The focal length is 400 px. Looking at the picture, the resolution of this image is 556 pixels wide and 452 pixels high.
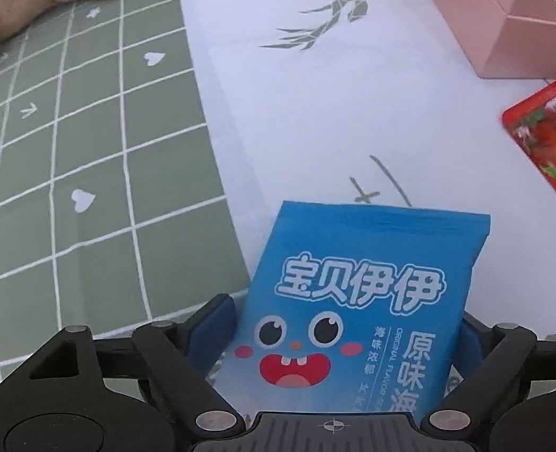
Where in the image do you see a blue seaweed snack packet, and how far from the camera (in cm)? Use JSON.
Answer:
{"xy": [358, 300], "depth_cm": 12.9}

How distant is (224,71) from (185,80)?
25 mm

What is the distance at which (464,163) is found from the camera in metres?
0.190

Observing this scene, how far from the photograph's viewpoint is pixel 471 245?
4.81 inches

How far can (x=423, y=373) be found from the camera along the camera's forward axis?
0.368 ft

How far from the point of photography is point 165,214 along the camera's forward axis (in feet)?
0.631

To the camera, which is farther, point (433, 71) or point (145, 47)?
point (145, 47)

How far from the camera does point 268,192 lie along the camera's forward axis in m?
0.193

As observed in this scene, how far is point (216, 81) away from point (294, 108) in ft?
0.178

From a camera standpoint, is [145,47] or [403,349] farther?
[145,47]

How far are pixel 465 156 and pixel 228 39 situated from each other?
0.554ft

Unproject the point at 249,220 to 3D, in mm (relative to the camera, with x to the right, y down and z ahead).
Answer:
(-14, -2, 187)

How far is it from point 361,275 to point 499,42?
0.167 m

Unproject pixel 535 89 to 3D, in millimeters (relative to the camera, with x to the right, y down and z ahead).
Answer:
(167, -90, 210)

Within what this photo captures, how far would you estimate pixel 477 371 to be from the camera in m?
0.072

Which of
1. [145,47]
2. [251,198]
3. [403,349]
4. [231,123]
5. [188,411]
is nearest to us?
[188,411]

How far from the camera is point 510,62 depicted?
7.88 inches

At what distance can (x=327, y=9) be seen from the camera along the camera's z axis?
251mm
